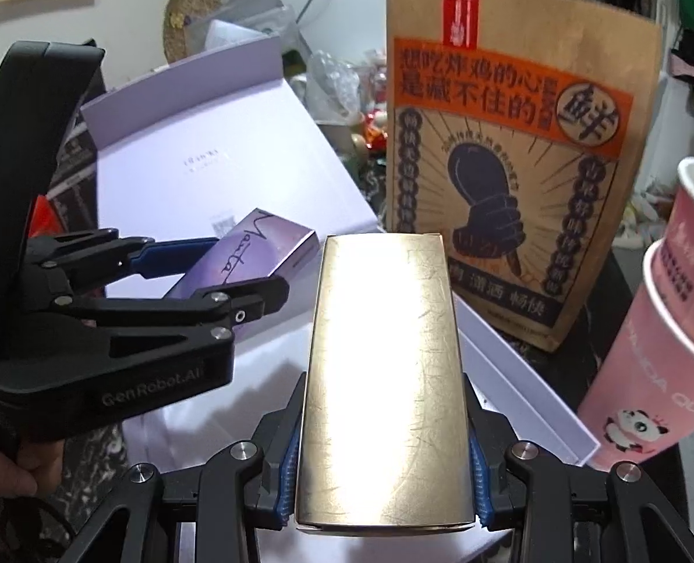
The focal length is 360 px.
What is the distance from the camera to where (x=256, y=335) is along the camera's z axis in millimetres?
279

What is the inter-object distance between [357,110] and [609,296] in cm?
34.0

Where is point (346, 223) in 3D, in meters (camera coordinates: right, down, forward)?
(-0.001, -0.044, 0.270)

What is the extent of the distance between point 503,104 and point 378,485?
0.179m

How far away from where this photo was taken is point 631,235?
4.212 ft

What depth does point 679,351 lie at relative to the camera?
83mm

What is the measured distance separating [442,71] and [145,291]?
0.803ft

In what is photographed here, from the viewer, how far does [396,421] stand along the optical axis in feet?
0.279

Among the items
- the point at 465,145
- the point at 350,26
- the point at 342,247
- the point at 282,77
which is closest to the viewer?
the point at 342,247

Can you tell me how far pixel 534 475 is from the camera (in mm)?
61

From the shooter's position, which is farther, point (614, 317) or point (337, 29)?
point (337, 29)

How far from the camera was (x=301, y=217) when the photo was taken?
0.269 meters

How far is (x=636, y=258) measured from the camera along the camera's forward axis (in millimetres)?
1209

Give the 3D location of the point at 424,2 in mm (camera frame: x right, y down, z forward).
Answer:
(36, -150, 145)

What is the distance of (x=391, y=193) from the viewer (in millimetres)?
245

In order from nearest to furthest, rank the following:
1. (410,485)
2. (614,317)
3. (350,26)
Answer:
(410,485), (614,317), (350,26)

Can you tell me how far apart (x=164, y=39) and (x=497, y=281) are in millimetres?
596

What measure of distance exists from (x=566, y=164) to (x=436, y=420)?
0.150 meters

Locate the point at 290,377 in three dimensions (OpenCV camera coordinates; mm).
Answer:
(-41, 68, 247)

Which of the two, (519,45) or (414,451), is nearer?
(414,451)

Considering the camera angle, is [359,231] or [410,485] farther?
[359,231]

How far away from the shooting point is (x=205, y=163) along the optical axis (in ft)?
0.940

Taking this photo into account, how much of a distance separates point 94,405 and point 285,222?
5.36 inches
